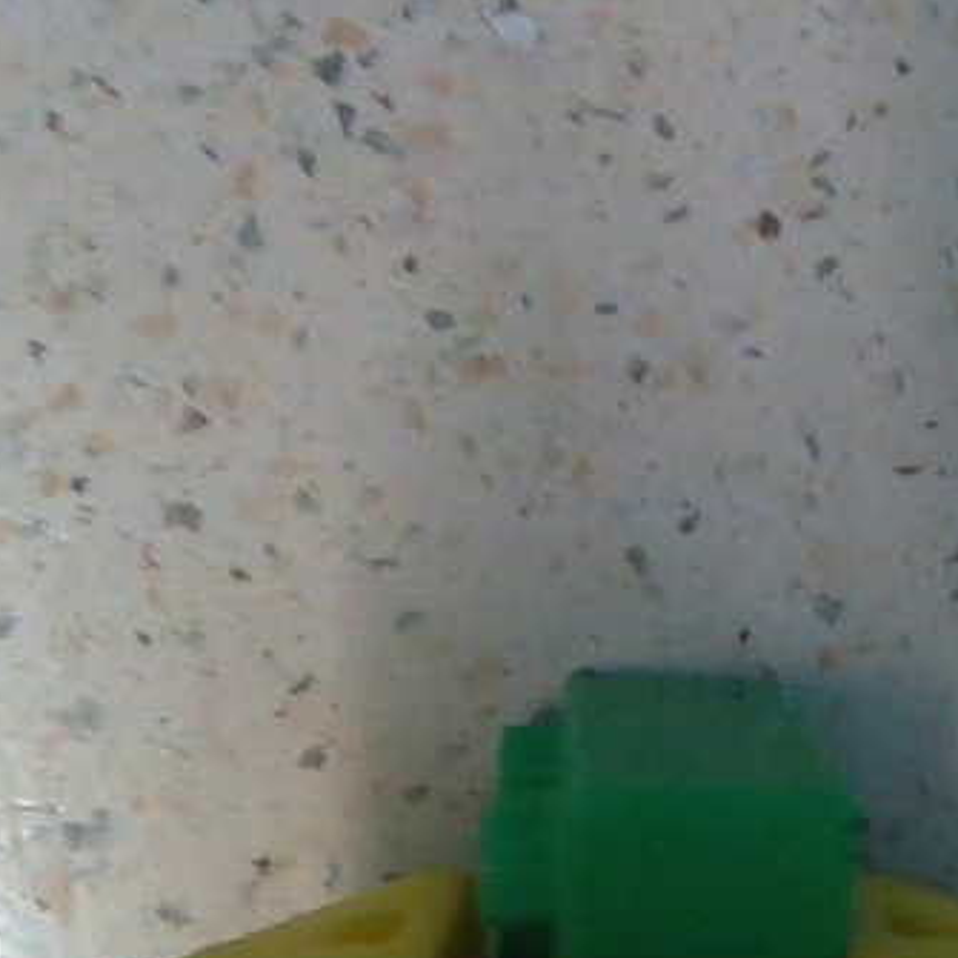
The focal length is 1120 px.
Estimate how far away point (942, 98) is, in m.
0.101
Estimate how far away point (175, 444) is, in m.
0.095
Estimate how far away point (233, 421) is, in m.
0.096
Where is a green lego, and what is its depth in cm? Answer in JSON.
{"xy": [670, 853], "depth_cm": 7.3}
